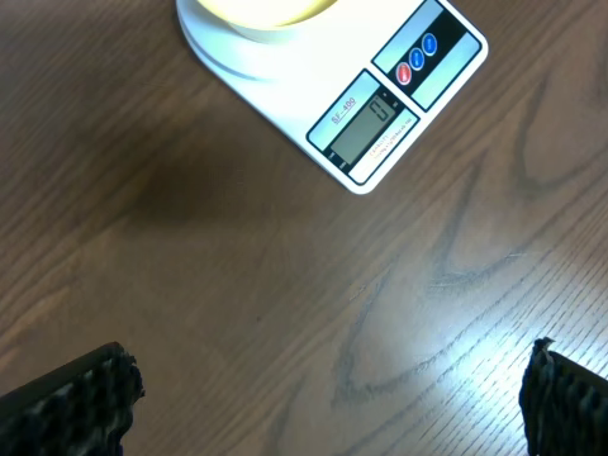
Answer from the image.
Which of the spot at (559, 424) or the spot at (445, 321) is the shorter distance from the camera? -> The spot at (559, 424), it seems.
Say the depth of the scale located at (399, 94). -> The depth is 29.5cm.
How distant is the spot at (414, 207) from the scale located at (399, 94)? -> Approximately 8.4cm.
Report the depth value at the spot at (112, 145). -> Estimated at 33.1cm.
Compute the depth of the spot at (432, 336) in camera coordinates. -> I'd say 30.3cm.
